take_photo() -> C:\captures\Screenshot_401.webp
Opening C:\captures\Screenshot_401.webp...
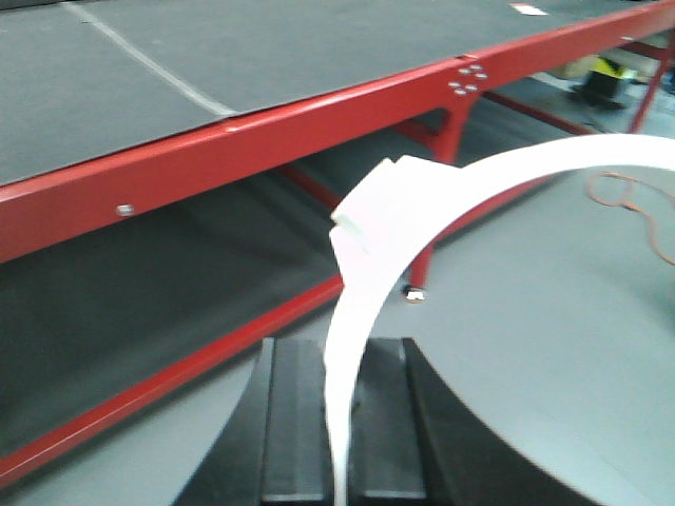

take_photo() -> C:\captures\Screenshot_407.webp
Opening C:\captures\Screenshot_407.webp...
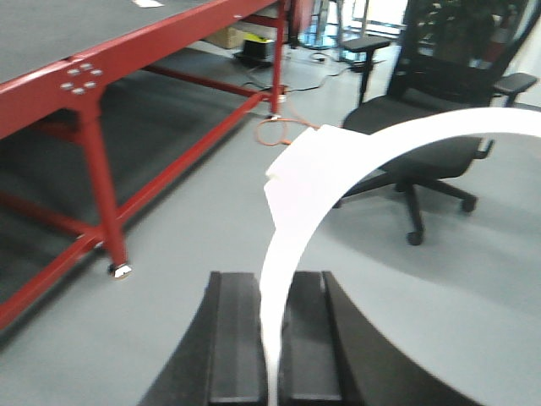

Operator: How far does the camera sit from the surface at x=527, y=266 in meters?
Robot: 1.639 m
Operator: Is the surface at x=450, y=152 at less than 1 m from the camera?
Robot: No
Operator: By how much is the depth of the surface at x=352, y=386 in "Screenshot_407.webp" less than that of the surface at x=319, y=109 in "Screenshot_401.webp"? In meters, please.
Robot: 0.762 m
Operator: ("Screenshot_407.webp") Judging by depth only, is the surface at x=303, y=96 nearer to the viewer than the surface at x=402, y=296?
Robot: No
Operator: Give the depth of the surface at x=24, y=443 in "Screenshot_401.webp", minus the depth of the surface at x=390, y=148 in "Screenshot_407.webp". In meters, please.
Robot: 1.026 m
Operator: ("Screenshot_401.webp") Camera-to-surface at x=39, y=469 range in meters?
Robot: 1.121 m
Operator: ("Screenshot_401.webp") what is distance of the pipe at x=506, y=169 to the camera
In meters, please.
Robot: 0.111 m
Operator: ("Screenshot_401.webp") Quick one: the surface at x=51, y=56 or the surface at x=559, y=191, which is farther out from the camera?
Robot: The surface at x=559, y=191
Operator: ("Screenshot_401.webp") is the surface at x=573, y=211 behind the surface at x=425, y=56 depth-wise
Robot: Yes
